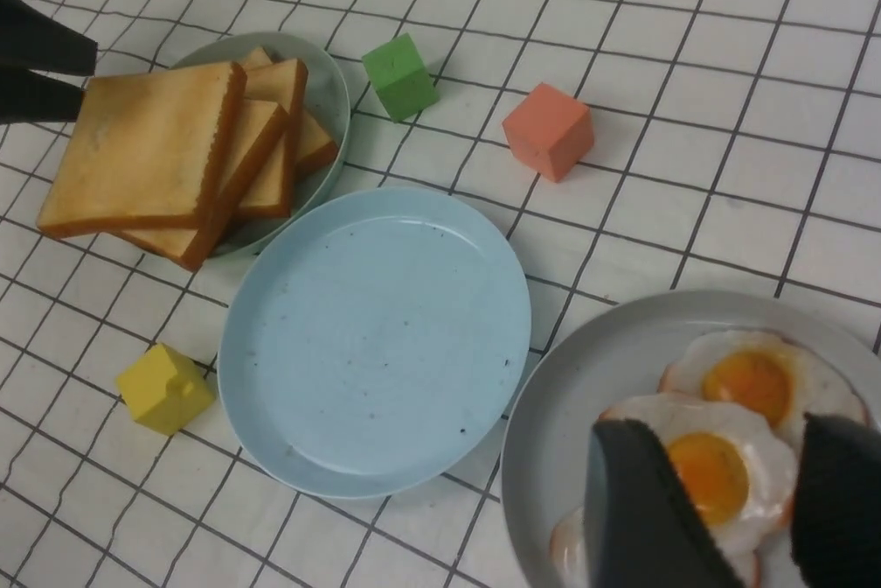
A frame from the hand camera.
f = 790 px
If the robot was trying to centre the grey plate near column 604, row 367, did its aim overshoot to the right?
(a) yes (b) no
b
An instruction says 'move ___ from the green cube near column 394, row 68 to reach the yellow block near column 165, row 392' in the camera's view. Which word would make it wrong, left or right?
(a) left (b) right
b
To carry the yellow block near column 165, row 392 over to the green cube near column 394, row 68, should the arm head toward the right side of the frame?
(a) no (b) yes
b
Would the yellow block near column 165, row 392 have a bigger row number than the green cube near column 394, row 68 in an image array where row 0 is the top?
(a) yes (b) no
a
